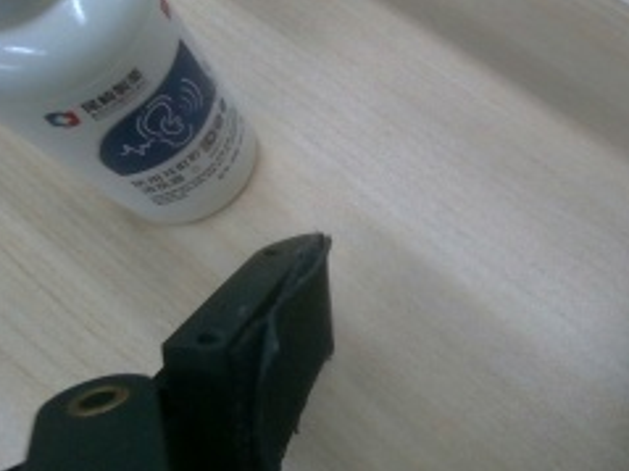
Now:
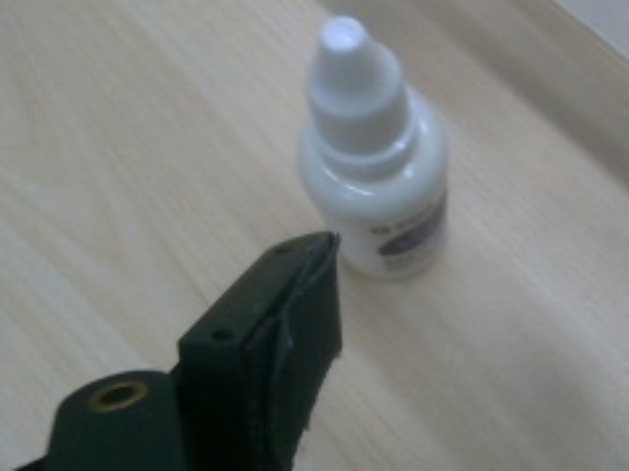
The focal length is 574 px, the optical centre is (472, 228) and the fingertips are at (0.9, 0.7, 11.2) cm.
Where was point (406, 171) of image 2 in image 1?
[73, 8]
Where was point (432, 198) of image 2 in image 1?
[137, 61]
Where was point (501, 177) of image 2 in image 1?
[332, 78]
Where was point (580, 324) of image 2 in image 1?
[440, 246]
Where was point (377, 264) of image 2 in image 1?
[133, 193]
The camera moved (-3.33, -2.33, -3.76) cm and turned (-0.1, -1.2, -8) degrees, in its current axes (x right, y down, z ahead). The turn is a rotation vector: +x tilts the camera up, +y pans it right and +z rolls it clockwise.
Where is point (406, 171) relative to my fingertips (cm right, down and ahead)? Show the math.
In image 1: (73, 8)
Lens distortion: small
Without the rotation = (73, 8) rotated by (0.1, 1.2, 8) degrees = (124, -42)
Disparity in x = 124 − 406 = -282 px
Pixels from centre = 124 − 472 = -348 px
Depth = (focal length × move right − pixels from centre × move ahead) ÷ disparity = (574 × (-3.33) − (-348) × (-3.76)) ÷ (-282) = (-1911.42 − 1308.48) ÷ (-282) = -3219.9 ÷ (-282) = 11.4 cm
Right of the camera = (x − centre x) × depth ÷ focal length = (406 − 472) × 11.4 ÷ 574 = -1.3 cm
Down from the camera = (y − centre y) × depth ÷ focal length = (171 − 228) × 11.4 ÷ 574 = -1.1 cm
From the fingertips = (right, down, depth) − fingertips = (-1.3, -1.1, 11.4) − (0.9, 0.7, 11.2) = (-2.2, -1.8, 0.2) cm
Between the fingers? maybe
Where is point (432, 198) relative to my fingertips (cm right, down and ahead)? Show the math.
In image 1: (137, 61)
Lens distortion: small
Without the rotation = (137, 61) rotated by (0.1, 1.2, 8) degrees = (179, 18)
Disparity in x = 179 − 432 = -253 px
Pixels from centre = 179 − 472 = -293 px
Depth = (focal length × move right − pixels from centre × move ahead) ÷ disparity = (574 × (-3.33) − (-293) × (-3.76)) ÷ (-253) = (-1911.42 − 1101.68) ÷ (-253) = -3013.1 ÷ (-253) = 11.9 cm
Right of the camera = (x − centre x) × depth ÷ focal length = (432 − 472) × 11.9 ÷ 574 = -0.8 cm
Down from the camera = (y − centre y) × depth ÷ focal length = (198 − 228) × 11.9 ÷ 574 = -0.6 cm
From the fingertips = (right, down, depth) − fingertips = (-0.8, -0.6, 11.9) − (0.9, 0.7, 11.2) = (-1.7, -1.3, 0.7) cm
Between the fingers? maybe
